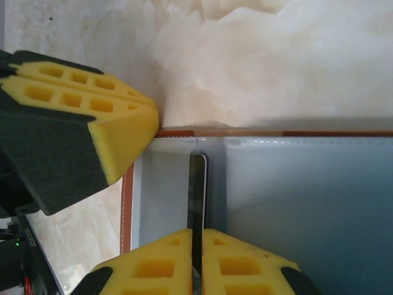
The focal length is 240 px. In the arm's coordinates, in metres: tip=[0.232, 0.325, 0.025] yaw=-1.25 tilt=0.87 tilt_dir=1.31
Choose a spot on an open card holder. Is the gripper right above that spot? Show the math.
Open card holder: at (295, 203)
Going straight down, the gripper lands at: (218, 233)
Gap right in the picture: about 0.031 m
Gap up in the picture: about 0.017 m
Picture right, in the arm's axes = (cos(yaw), sin(yaw)) = (cos(-1.25), sin(-1.25)) = (0.315, -0.949)
Picture up, in the arm's axes = (-sin(yaw), cos(yaw)) = (0.949, 0.315)
Move = gap right * picture right + gap up * picture up = 0.031 * (0.315, -0.949) + 0.017 * (0.949, 0.315) = (0.026, -0.024) m
Goal = tip + move = (0.232, 0.325) + (0.026, -0.024) = (0.258, 0.301) m
Length of the move = sqrt(0.026^2 + (-0.024)^2) = 0.035 m
Lined up (within 0.02 m)? 0.035 >= 0.02, so no
